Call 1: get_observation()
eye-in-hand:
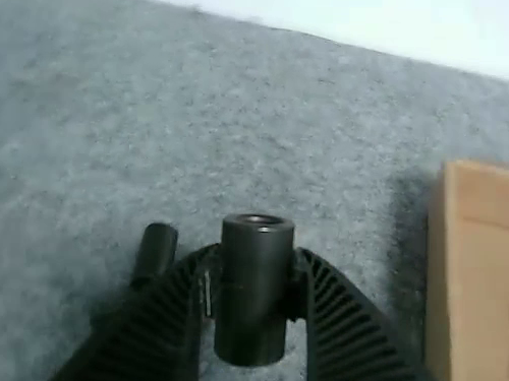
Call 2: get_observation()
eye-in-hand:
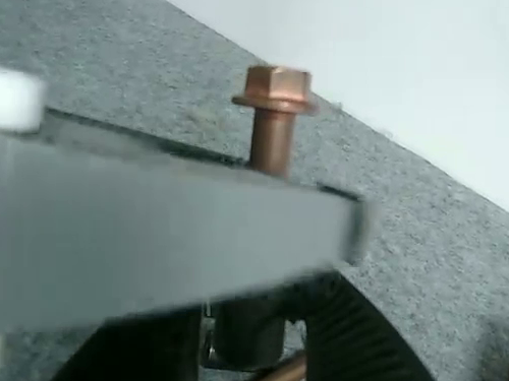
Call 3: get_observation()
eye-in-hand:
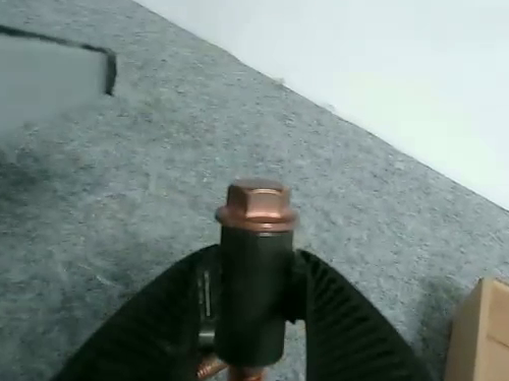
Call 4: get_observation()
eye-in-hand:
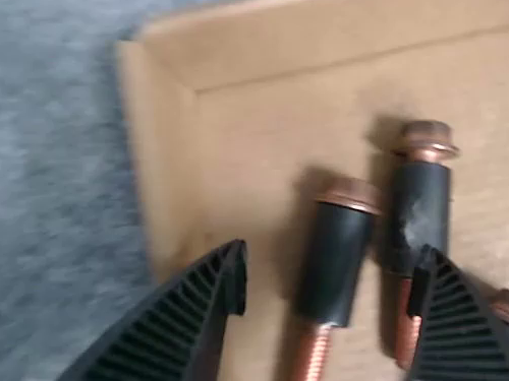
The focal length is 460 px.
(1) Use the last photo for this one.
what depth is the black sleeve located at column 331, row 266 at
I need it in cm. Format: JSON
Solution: {"estimate_cm": 14.2}
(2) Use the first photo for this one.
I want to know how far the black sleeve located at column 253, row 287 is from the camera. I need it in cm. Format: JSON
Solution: {"estimate_cm": 10.9}
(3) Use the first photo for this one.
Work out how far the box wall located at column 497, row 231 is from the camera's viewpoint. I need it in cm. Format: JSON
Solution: {"estimate_cm": 26.4}
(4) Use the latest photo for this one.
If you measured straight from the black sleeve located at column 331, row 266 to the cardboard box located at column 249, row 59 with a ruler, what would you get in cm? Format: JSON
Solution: {"estimate_cm": 7.2}
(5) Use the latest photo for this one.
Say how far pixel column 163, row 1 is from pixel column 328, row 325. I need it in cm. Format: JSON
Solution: {"estimate_cm": 12.9}
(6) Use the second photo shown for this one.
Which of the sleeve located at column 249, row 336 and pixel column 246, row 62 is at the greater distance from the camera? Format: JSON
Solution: {"estimate": "pixel column 246, row 62"}
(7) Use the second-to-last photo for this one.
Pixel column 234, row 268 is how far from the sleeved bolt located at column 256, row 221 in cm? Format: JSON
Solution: {"estimate_cm": 1.3}
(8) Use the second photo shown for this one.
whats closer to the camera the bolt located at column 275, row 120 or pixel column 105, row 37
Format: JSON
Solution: {"estimate": "bolt located at column 275, row 120"}
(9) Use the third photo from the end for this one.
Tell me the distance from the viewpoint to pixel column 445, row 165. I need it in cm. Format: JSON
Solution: {"estimate_cm": 45.8}
